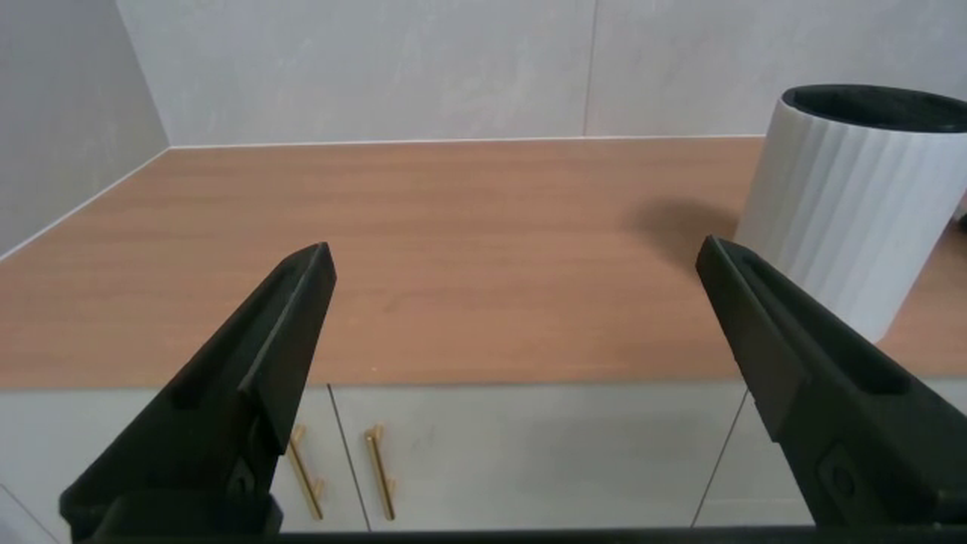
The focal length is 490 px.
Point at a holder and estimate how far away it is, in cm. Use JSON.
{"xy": [854, 197], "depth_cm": 37.2}
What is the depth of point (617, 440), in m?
0.505
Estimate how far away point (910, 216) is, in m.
0.368
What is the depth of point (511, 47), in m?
0.830
